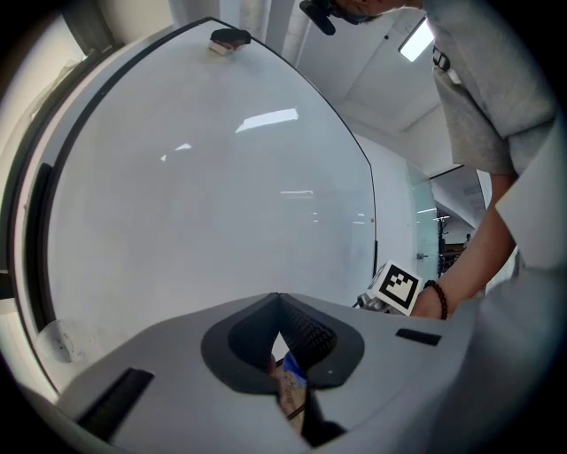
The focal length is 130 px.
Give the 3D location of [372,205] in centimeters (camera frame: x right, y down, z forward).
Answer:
(62.1, -15.0, 81.3)

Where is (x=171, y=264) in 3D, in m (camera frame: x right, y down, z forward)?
(-0.139, 0.047, 0.136)

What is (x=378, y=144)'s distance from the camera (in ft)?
5.025

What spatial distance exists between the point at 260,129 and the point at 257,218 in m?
0.178

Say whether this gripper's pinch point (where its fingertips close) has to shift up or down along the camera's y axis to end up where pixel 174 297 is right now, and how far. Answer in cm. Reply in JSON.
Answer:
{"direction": "down", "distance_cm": 3.8}

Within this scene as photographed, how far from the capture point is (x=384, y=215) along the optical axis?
4.315 ft

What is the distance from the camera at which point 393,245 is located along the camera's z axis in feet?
4.291

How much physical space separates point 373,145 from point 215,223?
7.139 feet

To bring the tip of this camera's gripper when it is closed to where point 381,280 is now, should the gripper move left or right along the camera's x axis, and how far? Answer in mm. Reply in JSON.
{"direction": "right", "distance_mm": 142}

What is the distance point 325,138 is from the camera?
402 mm

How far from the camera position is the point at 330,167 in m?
0.406

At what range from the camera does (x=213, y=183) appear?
0.568ft

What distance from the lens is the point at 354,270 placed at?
0.533 meters

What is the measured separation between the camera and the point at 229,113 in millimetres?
183

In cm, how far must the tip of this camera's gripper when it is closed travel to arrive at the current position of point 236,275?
11.8

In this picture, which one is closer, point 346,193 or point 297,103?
point 297,103

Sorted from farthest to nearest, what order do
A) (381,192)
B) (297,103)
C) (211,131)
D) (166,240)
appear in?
(381,192)
(297,103)
(211,131)
(166,240)

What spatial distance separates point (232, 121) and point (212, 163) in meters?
0.094

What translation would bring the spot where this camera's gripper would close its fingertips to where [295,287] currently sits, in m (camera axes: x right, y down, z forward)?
(0.021, 0.082, 0.173)

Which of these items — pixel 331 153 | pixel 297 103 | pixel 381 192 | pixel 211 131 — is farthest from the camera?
pixel 381 192

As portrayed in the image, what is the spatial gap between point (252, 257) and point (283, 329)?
0.450 ft

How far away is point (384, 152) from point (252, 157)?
219.5 centimetres

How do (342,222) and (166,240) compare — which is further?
(342,222)

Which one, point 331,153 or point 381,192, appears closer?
point 331,153

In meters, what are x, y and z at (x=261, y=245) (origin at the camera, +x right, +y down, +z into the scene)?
(-0.035, 0.031, 0.227)

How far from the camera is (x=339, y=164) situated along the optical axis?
0.460 metres

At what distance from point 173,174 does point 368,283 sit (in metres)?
0.991
